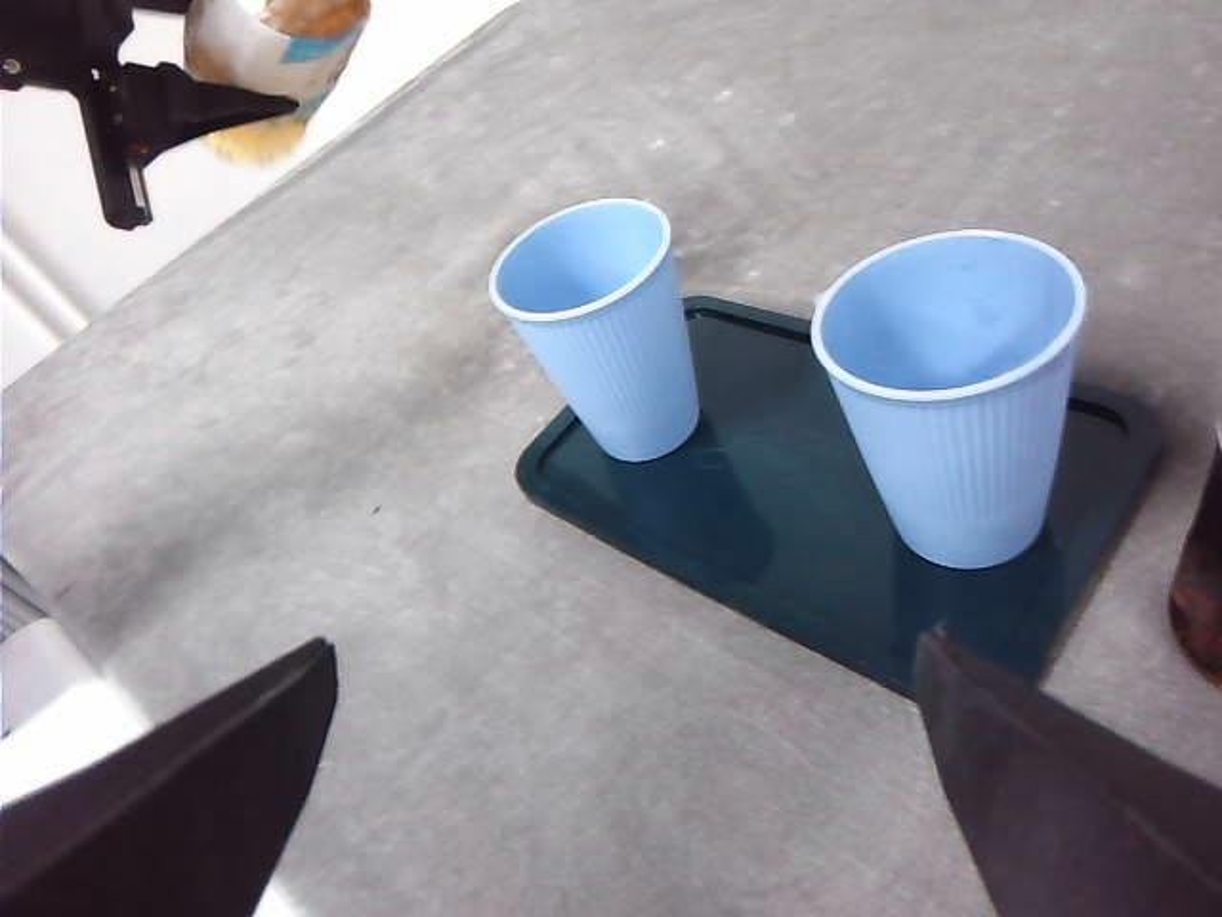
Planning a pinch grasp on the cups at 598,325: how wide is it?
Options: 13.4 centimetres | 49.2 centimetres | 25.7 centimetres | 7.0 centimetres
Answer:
7.0 centimetres
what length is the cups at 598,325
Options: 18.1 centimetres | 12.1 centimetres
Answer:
12.1 centimetres
